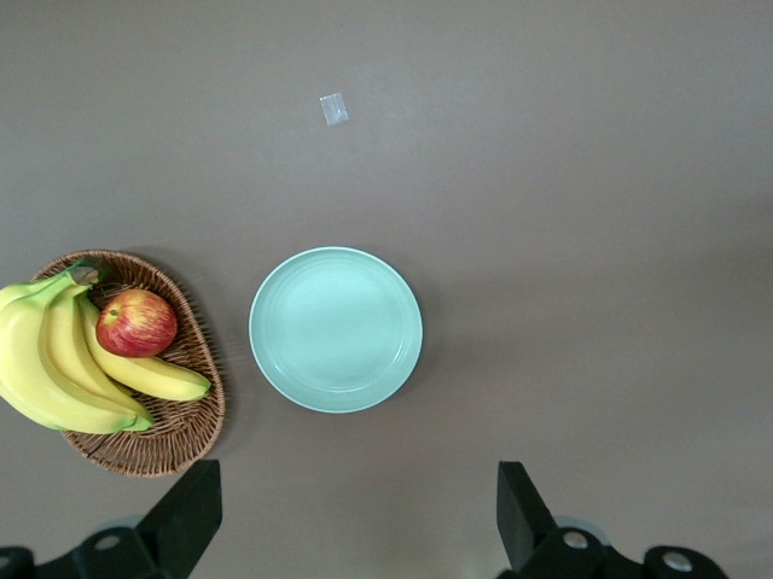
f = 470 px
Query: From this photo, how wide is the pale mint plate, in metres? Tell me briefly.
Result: The pale mint plate measures 0.199 m across.
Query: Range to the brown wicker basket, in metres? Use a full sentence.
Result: Looking through the camera, the brown wicker basket is about 0.569 m away.
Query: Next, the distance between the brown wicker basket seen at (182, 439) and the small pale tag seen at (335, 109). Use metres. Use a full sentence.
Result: Taking depth into account, the brown wicker basket and the small pale tag are 0.430 m apart.
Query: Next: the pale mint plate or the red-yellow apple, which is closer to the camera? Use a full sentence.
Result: Of the pale mint plate and the red-yellow apple, the shallower in depth is the red-yellow apple.
